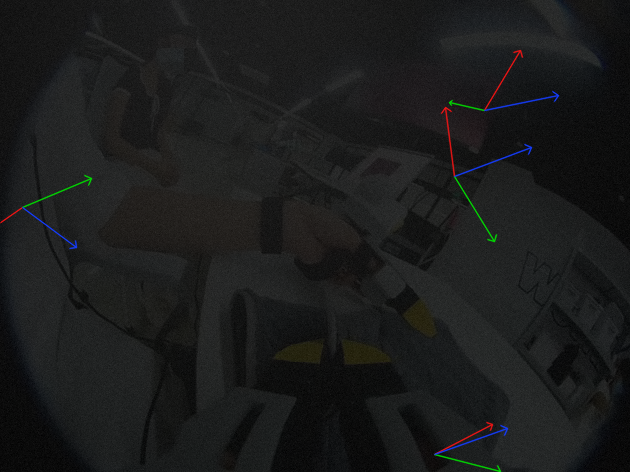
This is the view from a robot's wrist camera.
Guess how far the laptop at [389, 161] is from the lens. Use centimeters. 69.3
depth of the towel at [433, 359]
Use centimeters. 20.8
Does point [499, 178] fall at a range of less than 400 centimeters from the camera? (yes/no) Yes.
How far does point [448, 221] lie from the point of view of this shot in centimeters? 245.0
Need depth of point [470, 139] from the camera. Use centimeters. 42.1
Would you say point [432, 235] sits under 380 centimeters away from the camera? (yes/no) Yes.
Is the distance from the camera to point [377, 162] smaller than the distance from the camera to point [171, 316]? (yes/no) No.
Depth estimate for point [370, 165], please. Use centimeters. 76.2
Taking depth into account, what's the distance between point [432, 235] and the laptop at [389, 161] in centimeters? 218.9
